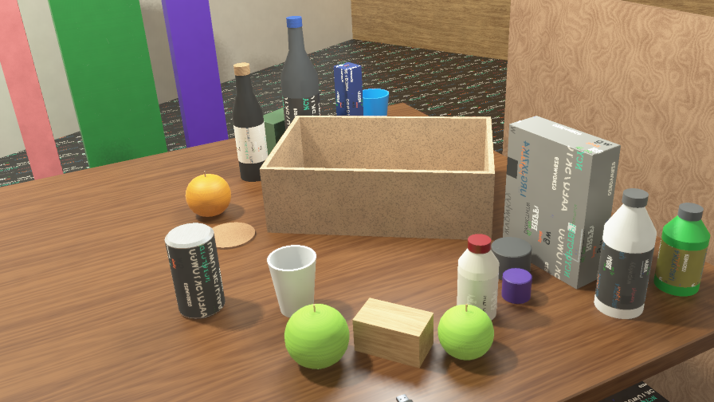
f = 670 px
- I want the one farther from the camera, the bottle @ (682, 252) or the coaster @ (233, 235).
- the coaster
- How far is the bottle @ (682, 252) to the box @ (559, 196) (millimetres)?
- ~177mm
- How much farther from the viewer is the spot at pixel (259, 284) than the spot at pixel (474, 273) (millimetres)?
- ~144mm
